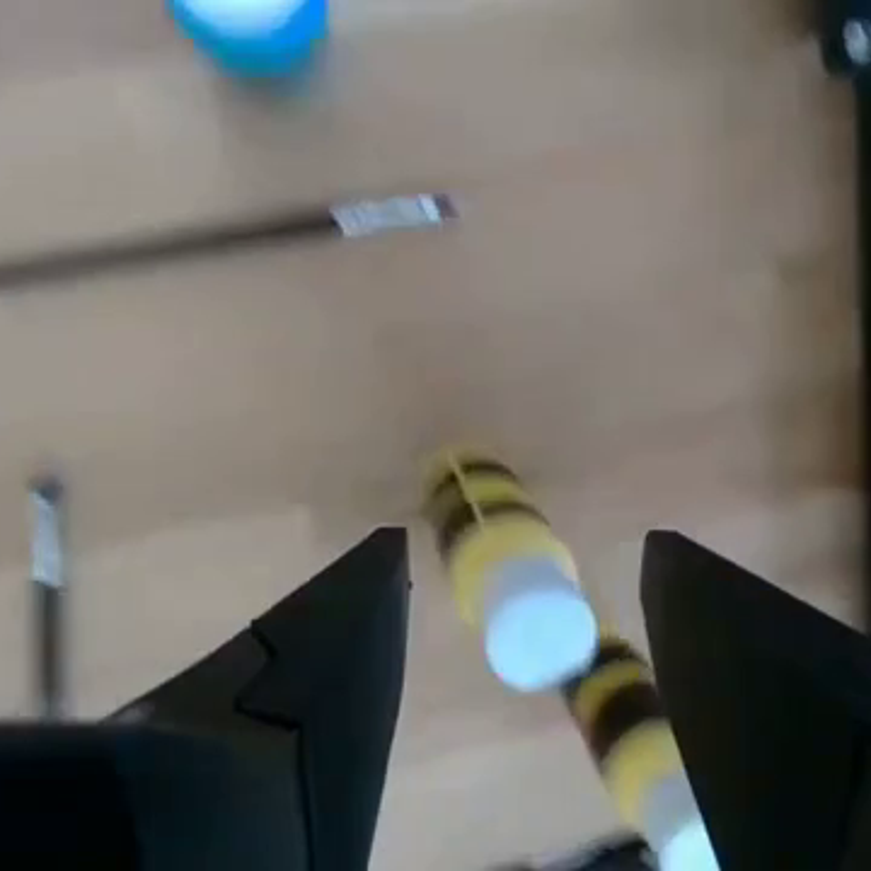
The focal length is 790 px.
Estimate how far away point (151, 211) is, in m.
0.235
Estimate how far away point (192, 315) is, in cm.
24.6
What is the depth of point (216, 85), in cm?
22.8
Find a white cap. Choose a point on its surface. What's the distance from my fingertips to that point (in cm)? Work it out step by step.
Where the fingertips would meet: at (537, 562), depth ≈ 10.9 cm
White cap: at (538, 615), depth ≈ 18.6 cm
Ahead = object depth - fingertip depth = 18.6 - 10.9 = 7.7 cm
Right of the fingertips ≈ 0.8 cm
Down from the fingertips ≈ 2.6 cm
Straight-line distance = √(ahead² + right² + down²) = √(7.7² + 0.8² + 2.6²) = 8.2 cm
